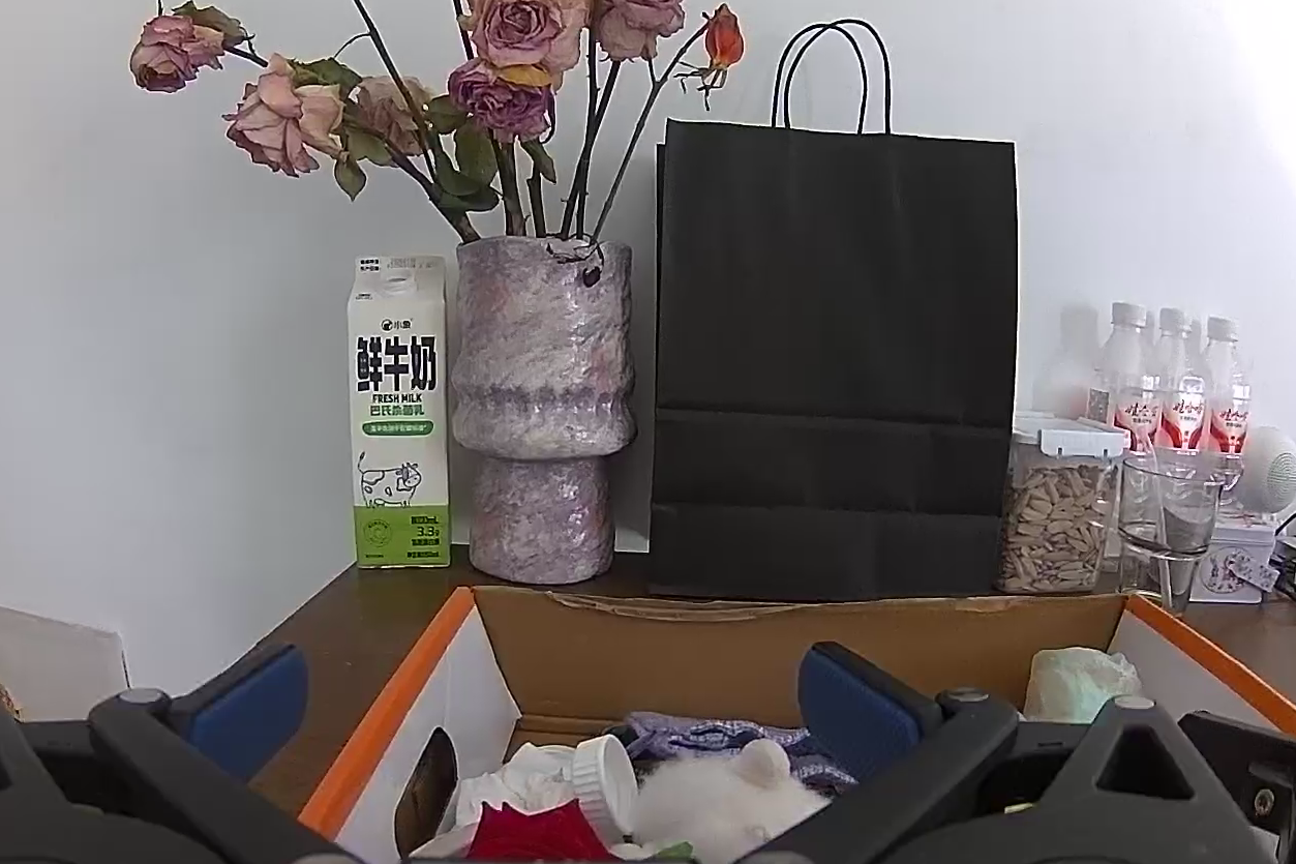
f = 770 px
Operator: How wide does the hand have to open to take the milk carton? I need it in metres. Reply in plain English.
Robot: Probably around 0.072 metres.
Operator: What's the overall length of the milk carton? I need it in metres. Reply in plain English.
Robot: around 0.238 metres
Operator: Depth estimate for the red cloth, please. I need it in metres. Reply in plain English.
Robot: The depth is 0.173 metres.
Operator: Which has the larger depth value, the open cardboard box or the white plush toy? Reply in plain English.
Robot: The open cardboard box is the more distant one.
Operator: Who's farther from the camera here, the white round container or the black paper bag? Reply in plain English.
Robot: The black paper bag, I'd say.
